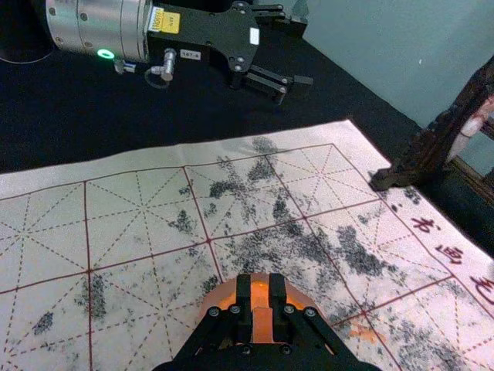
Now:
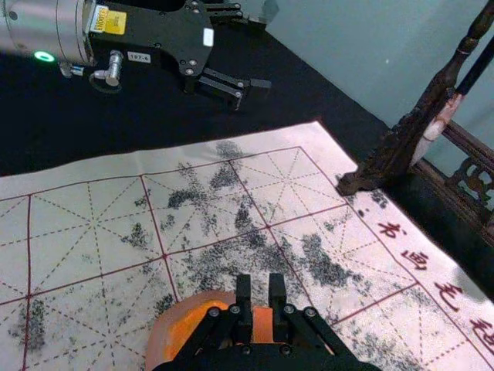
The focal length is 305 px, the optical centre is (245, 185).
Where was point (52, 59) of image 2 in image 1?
[112, 56]
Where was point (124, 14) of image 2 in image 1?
[178, 15]
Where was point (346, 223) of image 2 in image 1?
[380, 217]
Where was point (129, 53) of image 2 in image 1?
[181, 51]
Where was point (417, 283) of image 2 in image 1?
[452, 276]
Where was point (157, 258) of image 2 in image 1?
[201, 242]
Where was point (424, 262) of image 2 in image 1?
[459, 257]
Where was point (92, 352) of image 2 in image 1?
[148, 322]
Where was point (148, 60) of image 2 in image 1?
[198, 57]
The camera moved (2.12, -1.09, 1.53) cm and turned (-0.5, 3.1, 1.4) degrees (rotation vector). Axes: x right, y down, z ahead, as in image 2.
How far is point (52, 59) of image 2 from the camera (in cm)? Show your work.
In image 1: (112, 56)
Lens distortion: small
With the camera's turn undone = (112, 56) rotated by (0.5, -3.1, -1.4) degrees = (88, 53)
Shift in x = 88 - 52 = 36 px
Pixels from centre = 88 - 245 = -157 px
Depth = (focal length × move right - pixels from centre × move ahead) / shift = (305 × 2.12 - (-157) × 1.53) / 36 = (646.6 - (-240.21)) / 36 = 886.81 / 36 = 24.6 cm
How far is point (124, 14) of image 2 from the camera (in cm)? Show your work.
In image 1: (178, 15)
Lens distortion: small
With the camera's turn undone = (178, 15) rotated by (0.5, -3.1, -1.4) degrees = (156, 11)
Shift in x = 156 - 124 = 32 px
Pixels from centre = 156 - 245 = -89 px
Depth = (focal length × move right - pixels from centre × move ahead) / shift = (305 × 2.12 - (-89) × 1.53) / 32 = (646.6 - (-136.17)) / 32 = 782.77 / 32 = 24.5 cm
